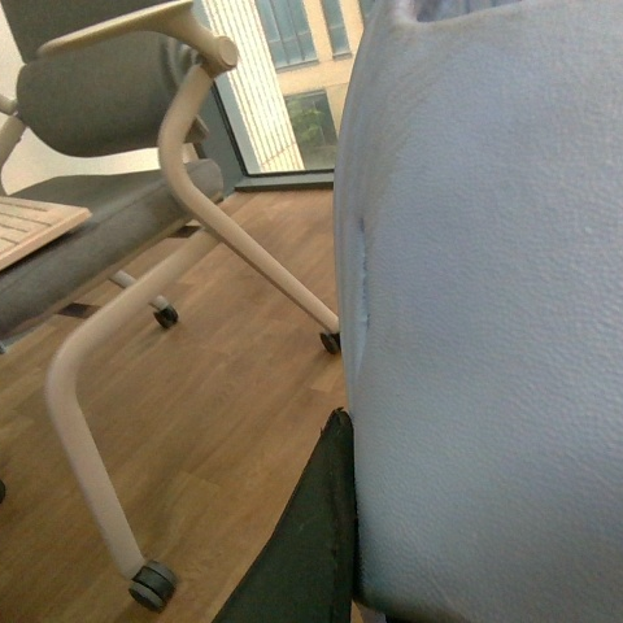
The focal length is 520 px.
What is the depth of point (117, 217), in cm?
66.0
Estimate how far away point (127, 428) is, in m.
1.005
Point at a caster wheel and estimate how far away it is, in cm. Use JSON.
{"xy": [152, 584], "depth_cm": 66.4}
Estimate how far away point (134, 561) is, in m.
0.671
